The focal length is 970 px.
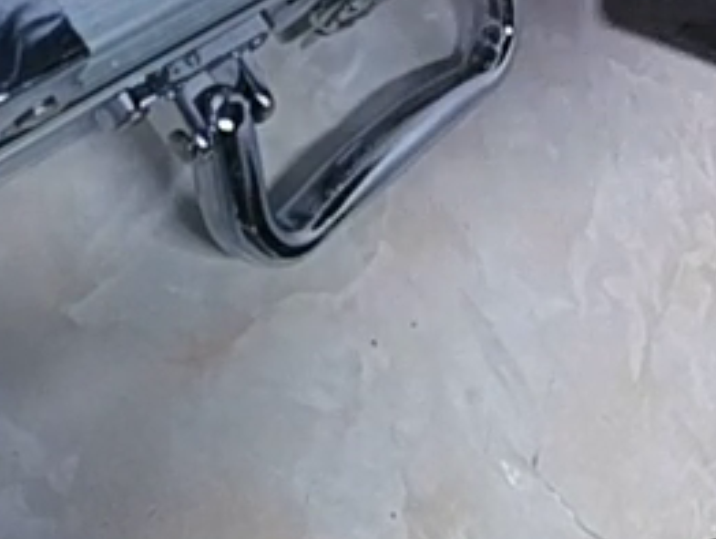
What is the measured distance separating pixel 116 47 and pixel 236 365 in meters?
0.080

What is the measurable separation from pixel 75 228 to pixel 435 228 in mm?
82

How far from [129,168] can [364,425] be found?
65 mm

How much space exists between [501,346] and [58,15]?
0.455 ft

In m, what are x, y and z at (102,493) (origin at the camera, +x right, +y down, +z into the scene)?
(-0.040, 0.037, 0.149)

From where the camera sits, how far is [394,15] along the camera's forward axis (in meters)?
0.217

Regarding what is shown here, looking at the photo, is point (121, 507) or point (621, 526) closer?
point (121, 507)

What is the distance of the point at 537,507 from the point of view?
206 mm

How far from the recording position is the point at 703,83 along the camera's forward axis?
301mm

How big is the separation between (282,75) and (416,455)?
0.081 meters

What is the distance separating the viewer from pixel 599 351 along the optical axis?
0.232m

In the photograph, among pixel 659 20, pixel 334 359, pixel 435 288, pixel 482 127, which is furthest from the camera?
pixel 482 127

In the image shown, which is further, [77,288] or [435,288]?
[435,288]

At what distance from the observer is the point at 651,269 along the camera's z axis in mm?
254

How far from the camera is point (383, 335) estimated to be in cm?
19.2

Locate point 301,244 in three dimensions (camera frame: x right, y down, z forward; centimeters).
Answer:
(-1.0, -0.4, 17.1)

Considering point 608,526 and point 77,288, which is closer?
point 77,288

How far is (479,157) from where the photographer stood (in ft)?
0.732

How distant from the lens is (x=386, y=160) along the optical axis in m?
0.193

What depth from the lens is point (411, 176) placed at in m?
0.208

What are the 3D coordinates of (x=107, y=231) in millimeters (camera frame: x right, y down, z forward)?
(-43, -6, 161)

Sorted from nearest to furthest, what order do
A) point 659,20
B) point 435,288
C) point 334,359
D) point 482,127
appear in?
1. point 659,20
2. point 334,359
3. point 435,288
4. point 482,127

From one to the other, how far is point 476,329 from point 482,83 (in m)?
0.055
